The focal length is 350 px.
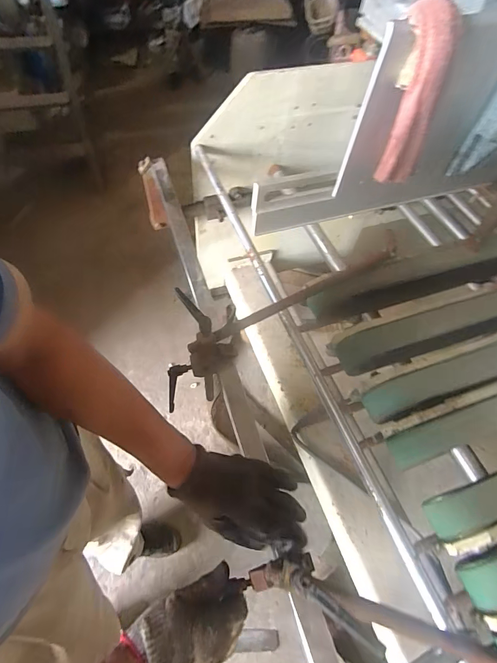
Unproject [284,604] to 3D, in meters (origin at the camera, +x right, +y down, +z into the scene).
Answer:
(0.110, 0.839, 1.101)

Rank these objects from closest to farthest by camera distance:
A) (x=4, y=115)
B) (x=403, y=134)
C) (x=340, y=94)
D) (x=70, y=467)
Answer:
(x=70, y=467) < (x=403, y=134) < (x=340, y=94) < (x=4, y=115)

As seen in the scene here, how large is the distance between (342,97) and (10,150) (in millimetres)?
2073

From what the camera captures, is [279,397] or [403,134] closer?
[403,134]

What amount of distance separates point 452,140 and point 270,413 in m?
1.042

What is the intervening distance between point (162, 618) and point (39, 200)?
2.413 meters

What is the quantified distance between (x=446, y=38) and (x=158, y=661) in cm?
77.9

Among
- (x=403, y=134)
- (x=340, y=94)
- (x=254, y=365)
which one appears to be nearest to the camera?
(x=403, y=134)

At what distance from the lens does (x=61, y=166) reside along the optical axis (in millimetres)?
2113

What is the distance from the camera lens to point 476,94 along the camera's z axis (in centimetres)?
62.1

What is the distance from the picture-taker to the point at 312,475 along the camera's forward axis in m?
0.940

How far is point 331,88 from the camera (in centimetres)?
87.3

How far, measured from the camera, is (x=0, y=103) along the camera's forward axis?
203.0 centimetres

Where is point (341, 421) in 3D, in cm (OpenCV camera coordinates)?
(13.6, 13.2, 52.6)

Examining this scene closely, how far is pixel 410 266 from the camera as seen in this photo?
65.0cm

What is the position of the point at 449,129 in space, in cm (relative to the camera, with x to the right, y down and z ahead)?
(35.5, -35.8, 64.1)

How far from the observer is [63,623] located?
50.4cm

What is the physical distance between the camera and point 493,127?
2.035 ft

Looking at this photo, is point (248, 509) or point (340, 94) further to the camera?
point (340, 94)

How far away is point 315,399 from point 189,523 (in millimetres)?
631

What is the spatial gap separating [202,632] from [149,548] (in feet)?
2.915

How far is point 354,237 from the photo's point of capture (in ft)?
4.664

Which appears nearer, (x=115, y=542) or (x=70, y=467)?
(x=70, y=467)
